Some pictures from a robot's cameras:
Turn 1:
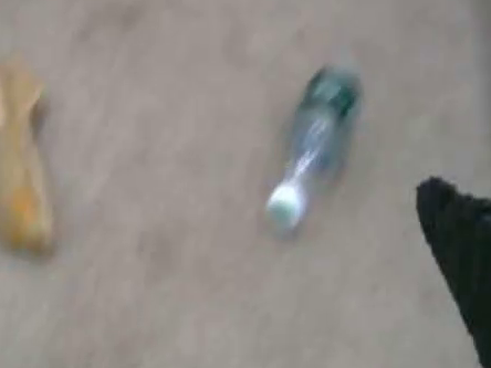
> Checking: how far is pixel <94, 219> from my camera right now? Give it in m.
It's about 0.516 metres away.
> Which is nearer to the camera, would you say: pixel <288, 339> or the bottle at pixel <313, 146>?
That's pixel <288, 339>.
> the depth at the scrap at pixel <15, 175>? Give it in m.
About 0.481 metres from the camera.
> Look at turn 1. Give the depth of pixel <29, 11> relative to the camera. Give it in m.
Its depth is about 0.694 metres.
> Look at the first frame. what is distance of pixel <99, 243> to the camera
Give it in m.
0.500 metres from the camera.
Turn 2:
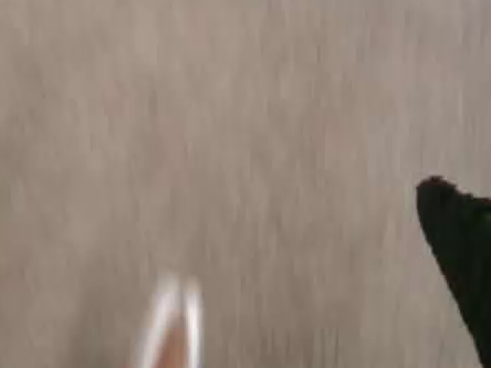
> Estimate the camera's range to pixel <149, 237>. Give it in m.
Roughly 0.235 metres from the viewpoint.
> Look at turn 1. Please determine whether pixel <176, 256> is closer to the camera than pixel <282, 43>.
Yes.
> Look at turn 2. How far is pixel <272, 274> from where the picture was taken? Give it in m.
I'd estimate 0.243 metres.
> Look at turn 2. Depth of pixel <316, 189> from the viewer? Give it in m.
Roughly 0.262 metres.
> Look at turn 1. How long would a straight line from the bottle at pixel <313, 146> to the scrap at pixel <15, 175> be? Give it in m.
Best guess: 0.296 metres.
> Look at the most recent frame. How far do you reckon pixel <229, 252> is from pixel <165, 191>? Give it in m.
approx 0.036 metres
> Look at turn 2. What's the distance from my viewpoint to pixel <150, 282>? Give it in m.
0.229 metres from the camera.
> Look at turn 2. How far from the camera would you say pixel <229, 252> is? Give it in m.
I'd say 0.242 metres.
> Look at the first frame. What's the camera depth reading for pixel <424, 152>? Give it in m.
0.663 metres from the camera.
